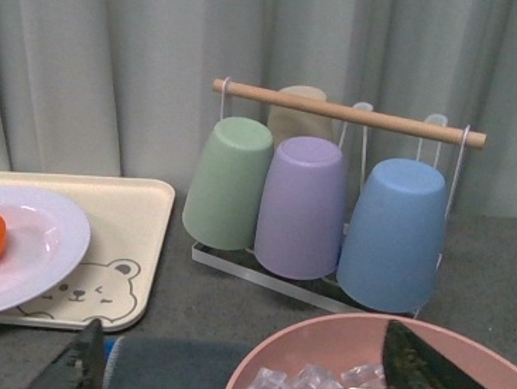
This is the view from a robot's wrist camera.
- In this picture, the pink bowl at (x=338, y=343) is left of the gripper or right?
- Right
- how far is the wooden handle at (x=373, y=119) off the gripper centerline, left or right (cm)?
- 15.4 centimetres right
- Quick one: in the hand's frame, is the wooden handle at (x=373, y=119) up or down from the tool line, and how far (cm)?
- 11.0 centimetres down
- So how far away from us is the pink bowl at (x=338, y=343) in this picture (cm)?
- 38.0 centimetres
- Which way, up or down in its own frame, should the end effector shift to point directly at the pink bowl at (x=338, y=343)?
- Down
